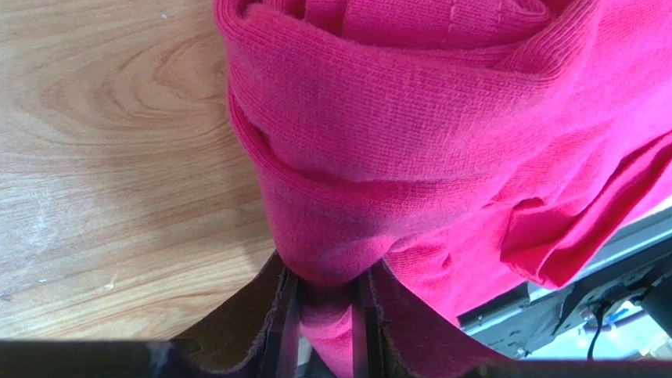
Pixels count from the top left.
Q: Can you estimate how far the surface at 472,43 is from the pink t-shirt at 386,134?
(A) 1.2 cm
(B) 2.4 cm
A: (B) 2.4 cm
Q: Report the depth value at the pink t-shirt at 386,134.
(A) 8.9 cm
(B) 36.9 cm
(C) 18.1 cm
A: (A) 8.9 cm
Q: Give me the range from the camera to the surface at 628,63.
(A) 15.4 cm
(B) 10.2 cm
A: (A) 15.4 cm
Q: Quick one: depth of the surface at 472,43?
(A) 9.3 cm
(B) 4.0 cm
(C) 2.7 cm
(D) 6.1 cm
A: (A) 9.3 cm
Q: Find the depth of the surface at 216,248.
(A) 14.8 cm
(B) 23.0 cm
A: (A) 14.8 cm
